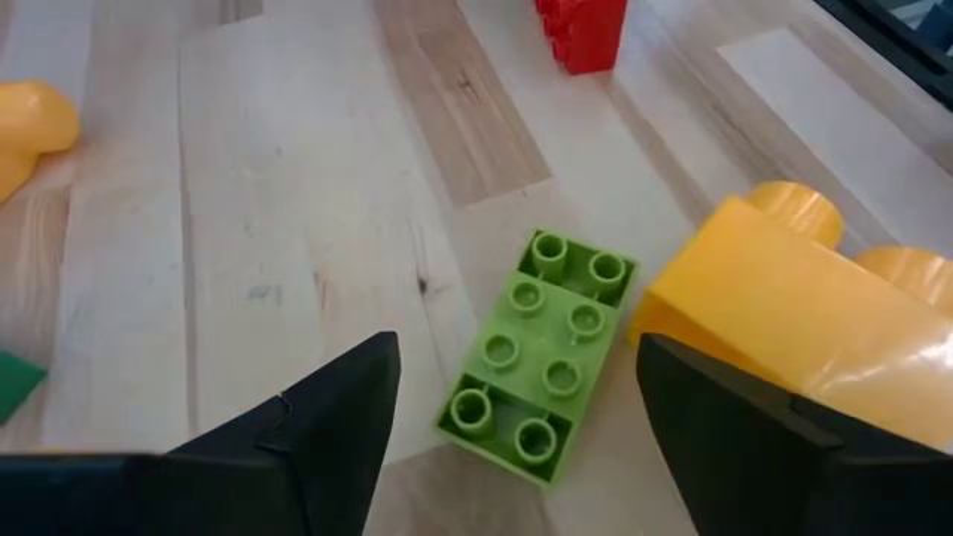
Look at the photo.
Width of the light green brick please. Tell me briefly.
The light green brick: about 30 millimeters.

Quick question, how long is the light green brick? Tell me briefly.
About 60 millimeters, I think.

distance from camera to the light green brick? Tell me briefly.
119 millimeters or so.

